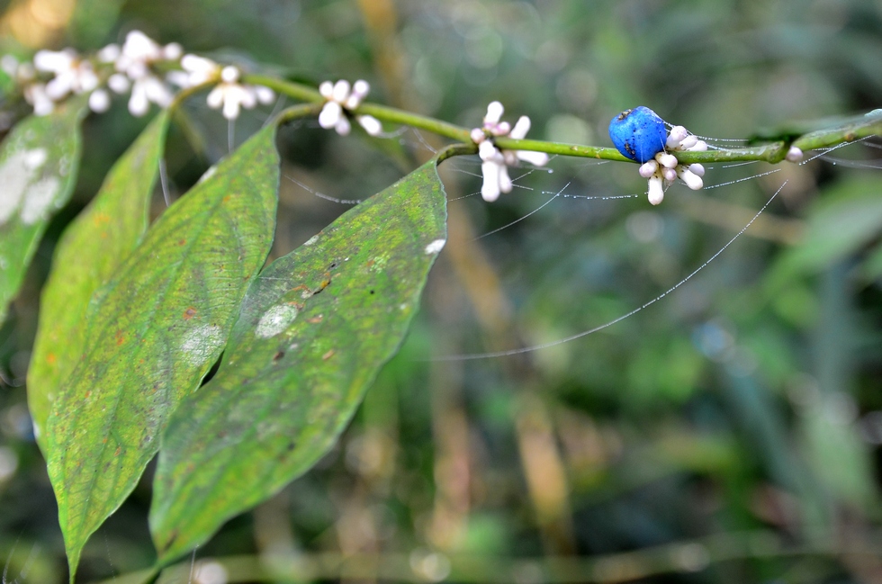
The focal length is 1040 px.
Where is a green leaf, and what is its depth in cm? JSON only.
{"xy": [157, 336], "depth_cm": 16.2}
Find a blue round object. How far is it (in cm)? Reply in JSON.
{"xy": [638, 133], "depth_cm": 16.2}
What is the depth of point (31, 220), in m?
0.223
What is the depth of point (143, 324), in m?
0.166
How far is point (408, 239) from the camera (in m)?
0.154
